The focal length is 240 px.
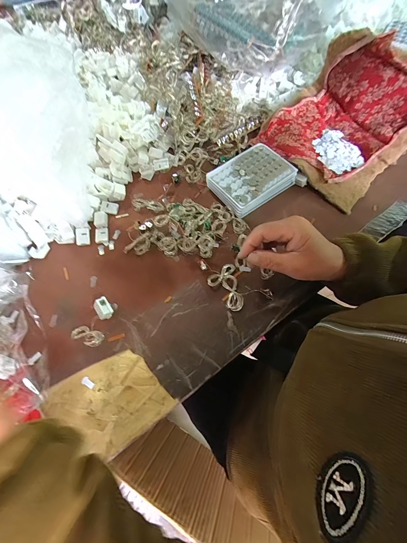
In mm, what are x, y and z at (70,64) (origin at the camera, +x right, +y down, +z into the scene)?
(-138, -215, 245)

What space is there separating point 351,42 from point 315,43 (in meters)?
0.118

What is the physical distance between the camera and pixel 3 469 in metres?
0.143

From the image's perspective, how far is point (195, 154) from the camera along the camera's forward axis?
1.468ft

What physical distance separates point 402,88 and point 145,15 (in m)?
0.558

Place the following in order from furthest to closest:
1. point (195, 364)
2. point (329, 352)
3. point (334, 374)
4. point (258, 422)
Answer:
1. point (258, 422)
2. point (195, 364)
3. point (329, 352)
4. point (334, 374)

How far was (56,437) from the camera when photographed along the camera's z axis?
0.553 feet

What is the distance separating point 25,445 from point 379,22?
914 mm

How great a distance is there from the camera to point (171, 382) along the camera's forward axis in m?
0.297

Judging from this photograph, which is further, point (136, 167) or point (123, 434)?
point (136, 167)

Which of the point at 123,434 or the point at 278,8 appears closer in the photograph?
the point at 123,434

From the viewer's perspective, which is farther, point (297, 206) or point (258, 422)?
point (297, 206)

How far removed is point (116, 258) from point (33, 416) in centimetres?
22.1

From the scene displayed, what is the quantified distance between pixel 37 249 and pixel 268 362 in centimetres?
40.1

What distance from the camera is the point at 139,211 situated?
405 millimetres

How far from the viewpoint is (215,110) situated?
0.426 metres

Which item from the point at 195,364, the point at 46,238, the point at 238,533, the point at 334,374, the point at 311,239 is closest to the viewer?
the point at 334,374

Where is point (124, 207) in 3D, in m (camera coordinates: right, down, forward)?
(-0.137, -0.110, 0.409)

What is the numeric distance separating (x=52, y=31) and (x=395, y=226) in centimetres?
84.6

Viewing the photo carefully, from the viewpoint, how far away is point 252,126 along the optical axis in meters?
0.469

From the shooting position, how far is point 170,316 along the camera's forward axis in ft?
1.090

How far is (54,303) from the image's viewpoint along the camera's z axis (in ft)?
1.118

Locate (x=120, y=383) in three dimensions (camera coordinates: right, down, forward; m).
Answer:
(-0.104, 0.142, 0.298)
